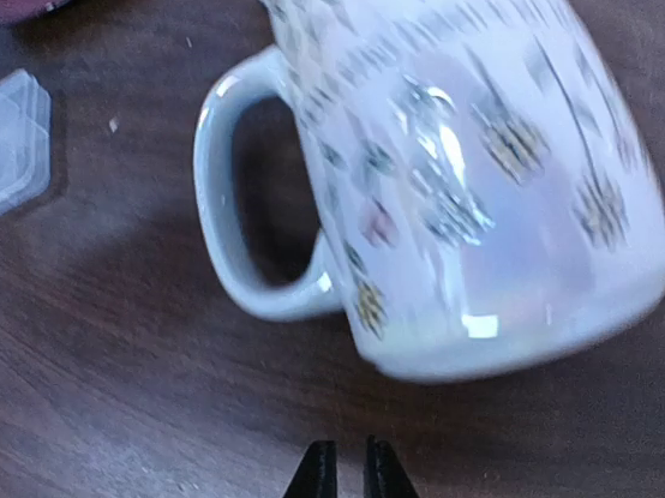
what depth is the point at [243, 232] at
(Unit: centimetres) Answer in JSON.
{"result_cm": 15.1}
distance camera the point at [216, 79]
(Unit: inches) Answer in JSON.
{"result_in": 6.5}
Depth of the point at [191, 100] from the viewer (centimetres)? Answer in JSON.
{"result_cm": 16.4}
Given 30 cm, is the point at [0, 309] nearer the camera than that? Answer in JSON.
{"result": true}
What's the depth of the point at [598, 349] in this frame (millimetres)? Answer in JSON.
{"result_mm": 133}
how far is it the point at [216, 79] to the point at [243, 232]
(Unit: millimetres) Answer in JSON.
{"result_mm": 72}
